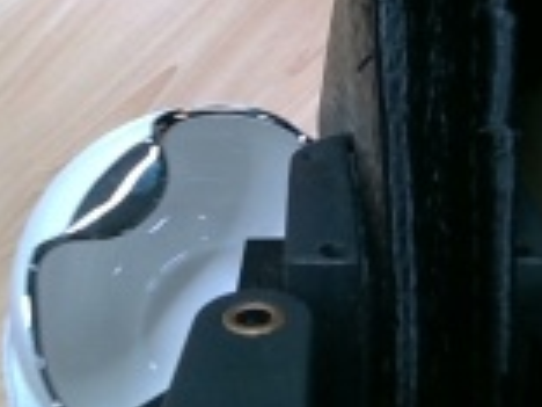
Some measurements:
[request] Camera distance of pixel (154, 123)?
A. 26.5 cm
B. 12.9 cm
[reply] A
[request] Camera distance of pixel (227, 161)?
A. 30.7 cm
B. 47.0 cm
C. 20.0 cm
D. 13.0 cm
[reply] A
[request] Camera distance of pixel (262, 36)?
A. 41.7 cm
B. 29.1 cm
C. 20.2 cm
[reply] A
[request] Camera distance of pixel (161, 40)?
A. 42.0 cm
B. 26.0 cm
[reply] A
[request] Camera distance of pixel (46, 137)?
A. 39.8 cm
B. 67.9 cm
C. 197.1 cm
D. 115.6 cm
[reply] A
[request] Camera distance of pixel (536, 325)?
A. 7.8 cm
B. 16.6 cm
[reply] A
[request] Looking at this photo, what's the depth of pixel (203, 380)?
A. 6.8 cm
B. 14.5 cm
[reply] A
